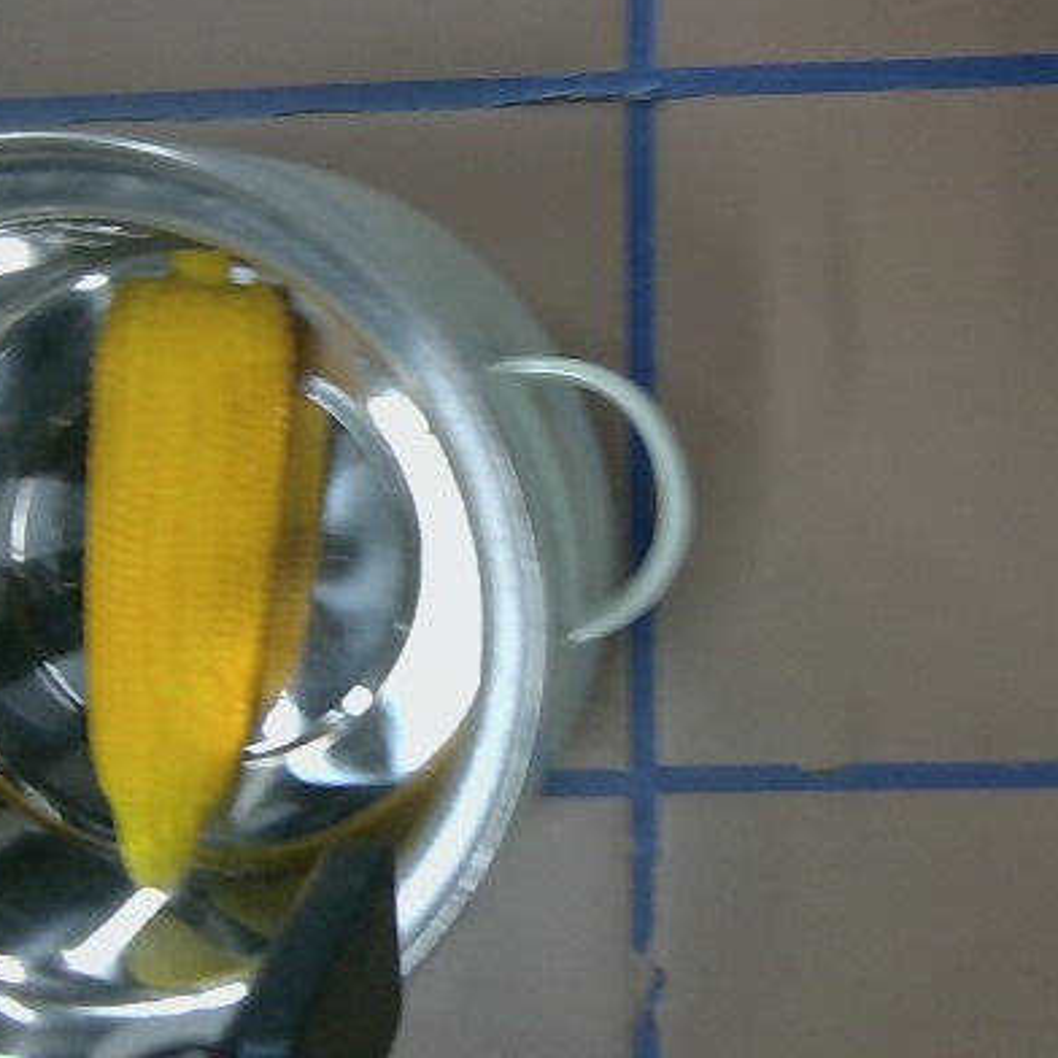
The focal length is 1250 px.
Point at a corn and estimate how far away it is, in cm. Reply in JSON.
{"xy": [195, 619], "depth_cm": 34.7}
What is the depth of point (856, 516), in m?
0.424
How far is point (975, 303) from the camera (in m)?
0.416
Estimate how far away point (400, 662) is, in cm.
39.4
